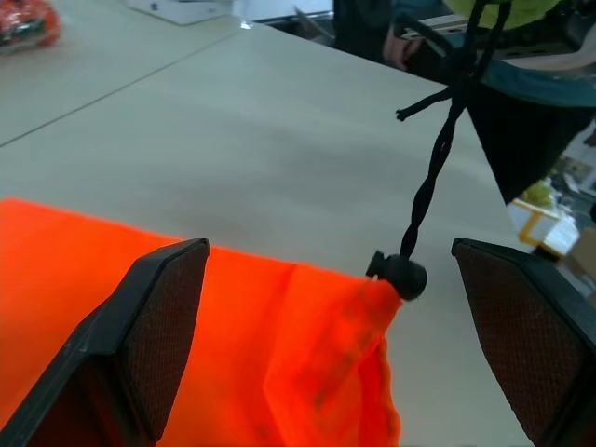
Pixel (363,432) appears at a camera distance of 14.0 centimetres.
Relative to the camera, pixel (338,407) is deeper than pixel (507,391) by 6.4 centimetres.
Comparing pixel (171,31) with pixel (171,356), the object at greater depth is pixel (171,31).
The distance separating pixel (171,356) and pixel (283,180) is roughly 22.2 centimetres.
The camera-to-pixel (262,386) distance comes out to 13.6 centimetres.
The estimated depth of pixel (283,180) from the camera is 28.7 centimetres.
